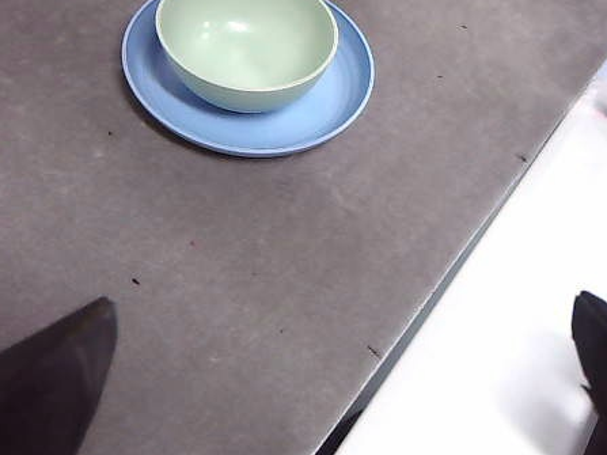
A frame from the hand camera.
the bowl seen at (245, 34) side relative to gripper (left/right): Left
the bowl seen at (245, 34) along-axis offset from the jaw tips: 0.42 m
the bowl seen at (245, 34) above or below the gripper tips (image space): Above
